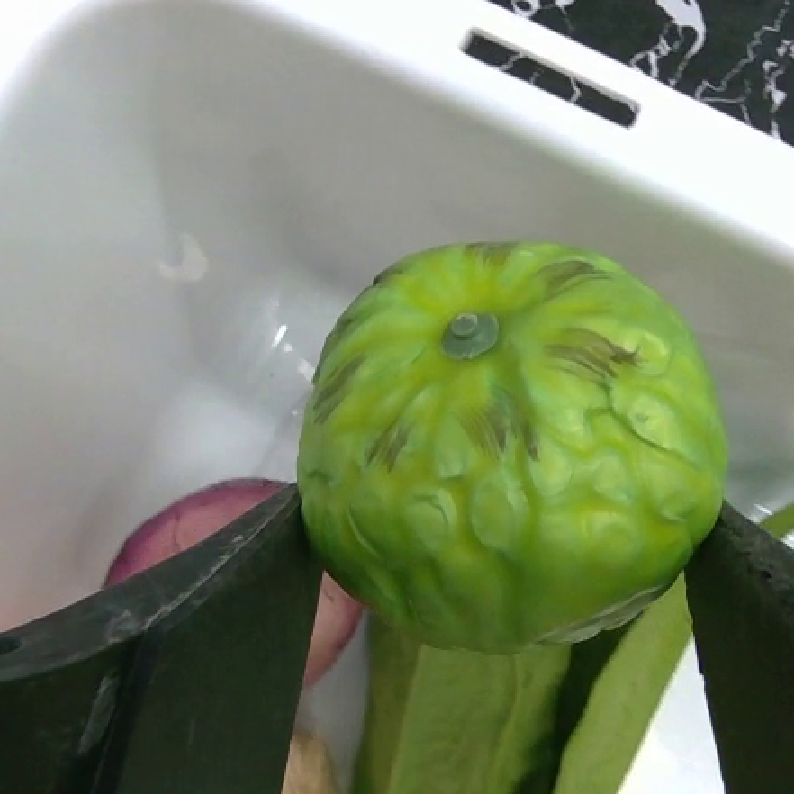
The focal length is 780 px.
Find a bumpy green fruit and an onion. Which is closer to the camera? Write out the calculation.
Bumpy green fruit: at (514, 447), depth ~ 10.4 cm
Onion: at (191, 519), depth ~ 21.9 cm
Compare the depths: 10.4 < 21.9
Closer to the camera: bumpy green fruit
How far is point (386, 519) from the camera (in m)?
0.108
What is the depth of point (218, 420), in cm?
27.9
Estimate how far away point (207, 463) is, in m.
0.277
